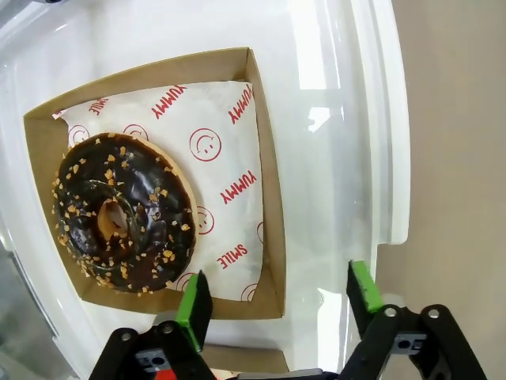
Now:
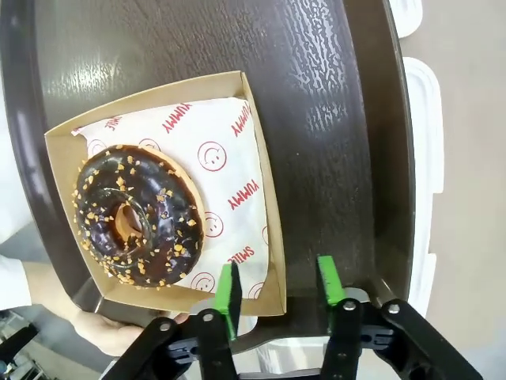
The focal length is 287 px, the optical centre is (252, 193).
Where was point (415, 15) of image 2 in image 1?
out of view
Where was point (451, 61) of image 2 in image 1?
out of view
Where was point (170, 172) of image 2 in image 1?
moved
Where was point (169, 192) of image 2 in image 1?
moved
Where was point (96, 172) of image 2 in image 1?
moved
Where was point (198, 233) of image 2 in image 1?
moved
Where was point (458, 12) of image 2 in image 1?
out of view
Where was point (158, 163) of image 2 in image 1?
moved
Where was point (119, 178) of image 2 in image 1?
moved
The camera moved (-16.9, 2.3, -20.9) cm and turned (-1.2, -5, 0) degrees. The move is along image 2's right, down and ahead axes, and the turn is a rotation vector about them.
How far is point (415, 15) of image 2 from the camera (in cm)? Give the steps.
Match in image 1: out of view, so can't triangulate
Estimated depth: about 26.6 cm
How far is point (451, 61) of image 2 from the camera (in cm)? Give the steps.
Match in image 1: out of view, so can't triangulate
Estimated depth: about 29.3 cm
